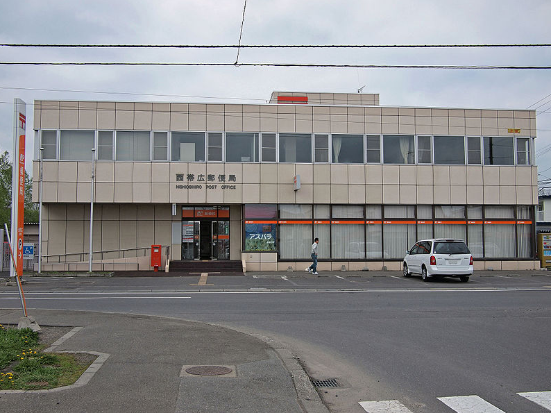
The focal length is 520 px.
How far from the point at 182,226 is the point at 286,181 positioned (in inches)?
250

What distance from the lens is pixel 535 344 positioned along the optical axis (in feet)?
31.0

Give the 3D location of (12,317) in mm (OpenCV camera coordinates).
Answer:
(-5802, 2452, 11498)

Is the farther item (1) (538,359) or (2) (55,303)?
(2) (55,303)

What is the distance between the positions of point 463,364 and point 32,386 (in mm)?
6065

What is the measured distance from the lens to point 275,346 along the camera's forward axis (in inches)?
361

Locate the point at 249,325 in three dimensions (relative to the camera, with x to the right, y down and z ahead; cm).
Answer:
(-59, 267, 1172)

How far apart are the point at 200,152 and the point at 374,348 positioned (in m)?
20.0

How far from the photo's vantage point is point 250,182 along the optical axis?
2761cm

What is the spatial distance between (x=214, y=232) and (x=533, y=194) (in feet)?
59.3

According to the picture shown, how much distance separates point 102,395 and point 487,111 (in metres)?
28.0

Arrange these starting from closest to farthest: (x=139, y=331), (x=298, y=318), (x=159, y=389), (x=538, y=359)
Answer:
(x=159, y=389) → (x=538, y=359) → (x=139, y=331) → (x=298, y=318)

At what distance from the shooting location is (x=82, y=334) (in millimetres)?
9564

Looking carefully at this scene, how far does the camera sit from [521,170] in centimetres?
2921

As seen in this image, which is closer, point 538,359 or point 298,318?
point 538,359

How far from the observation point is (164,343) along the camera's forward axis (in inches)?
352

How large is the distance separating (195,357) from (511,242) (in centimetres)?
2569

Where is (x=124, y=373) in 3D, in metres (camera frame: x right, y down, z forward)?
(-2.00, 2.22, 6.90)

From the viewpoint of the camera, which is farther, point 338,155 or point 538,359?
point 338,155

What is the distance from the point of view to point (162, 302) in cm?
1569

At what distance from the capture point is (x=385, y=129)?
2856 cm

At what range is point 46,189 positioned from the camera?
2681 centimetres

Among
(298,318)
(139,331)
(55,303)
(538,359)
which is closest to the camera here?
(538,359)
